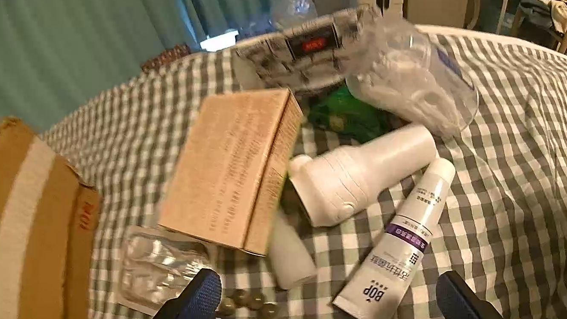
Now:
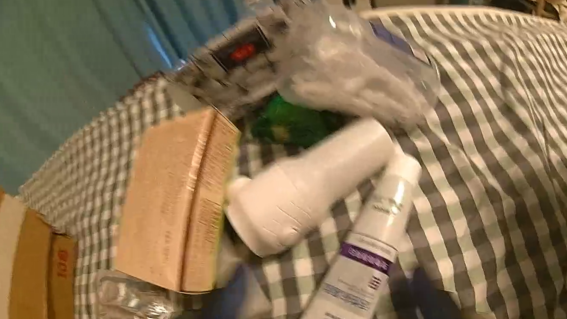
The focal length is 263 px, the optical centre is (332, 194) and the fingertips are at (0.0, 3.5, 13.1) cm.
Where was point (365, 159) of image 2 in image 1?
[412, 157]
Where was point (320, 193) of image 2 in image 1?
[374, 179]
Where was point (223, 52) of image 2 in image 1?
[296, 41]
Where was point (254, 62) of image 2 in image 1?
[321, 55]
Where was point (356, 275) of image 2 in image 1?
[399, 250]
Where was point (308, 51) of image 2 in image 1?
[378, 57]
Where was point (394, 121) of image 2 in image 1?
[436, 130]
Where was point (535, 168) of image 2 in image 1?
[544, 188]
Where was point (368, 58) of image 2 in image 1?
[431, 76]
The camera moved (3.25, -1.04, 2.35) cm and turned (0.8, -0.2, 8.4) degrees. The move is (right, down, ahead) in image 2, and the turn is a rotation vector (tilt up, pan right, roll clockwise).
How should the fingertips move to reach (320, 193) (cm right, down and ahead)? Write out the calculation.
Same point in image 1: (374, 179)
Lens distortion: small
With the camera's turn undone = (374, 179) rotated by (-0.8, 0.2, -8.4) degrees = (373, 177)
Parallax in x = 373 - 320 = 53 px
Pixels from centre = 373 - 332 = 41 px
Depth = (focal length * move right - pixels from centre * move ahead) / parallax = (263 * 3.25 - 41 * 2.35) / 53 = (854.75 - 96.35) / 53 = 758.4 / 53 = 14.3 cm
Right of the camera = (x - centre x) * depth / focal length = (320 - 332) * 14.3 / 263 = -0.7 cm
Down from the camera = (y - centre y) * depth / focal length = (193 - 194) * 14.3 / 263 = -0.1 cm
Offset = (right, down, depth) - fingertips = (-0.7, -0.1, 14.3) - (0.0, 3.5, 13.1) = (-0.7, -3.6, 1.2) cm
Is that point where the fingertips would close? no
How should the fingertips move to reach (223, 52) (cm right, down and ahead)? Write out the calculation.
Same point in image 1: (296, 41)
Lens distortion: too large to triangulate
Depth by eye ≈ 15.2 cm
Right of the camera ≈ -7.5 cm
Down from the camera ≈ -9.9 cm
Offset = (right, down, depth) - fingertips = (-7.5, -9.9, 15.2) - (0.0, 3.5, 13.1) = (-7.5, -13.4, 2.1) cm
Is that point where the fingertips would close? no
